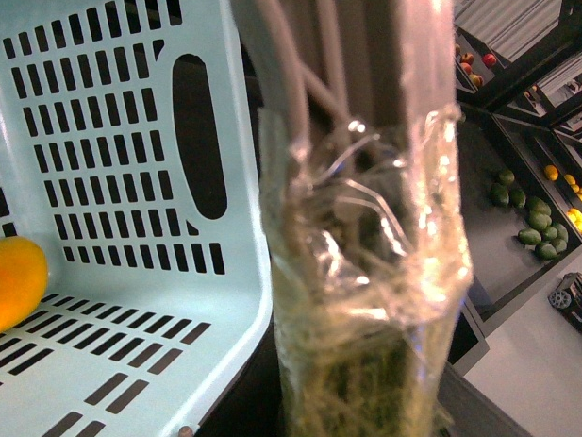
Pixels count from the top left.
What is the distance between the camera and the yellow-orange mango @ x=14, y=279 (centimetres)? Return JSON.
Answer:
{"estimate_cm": 25.9}
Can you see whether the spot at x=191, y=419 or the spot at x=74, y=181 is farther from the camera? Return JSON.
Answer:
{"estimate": "spot at x=74, y=181"}
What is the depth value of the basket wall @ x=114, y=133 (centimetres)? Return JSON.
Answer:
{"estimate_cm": 26.5}
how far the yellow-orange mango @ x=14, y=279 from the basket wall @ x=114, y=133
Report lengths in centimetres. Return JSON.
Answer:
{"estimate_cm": 12.3}
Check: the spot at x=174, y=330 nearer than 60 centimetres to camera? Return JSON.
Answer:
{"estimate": true}
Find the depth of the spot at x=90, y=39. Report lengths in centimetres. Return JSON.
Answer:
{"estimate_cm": 25.1}
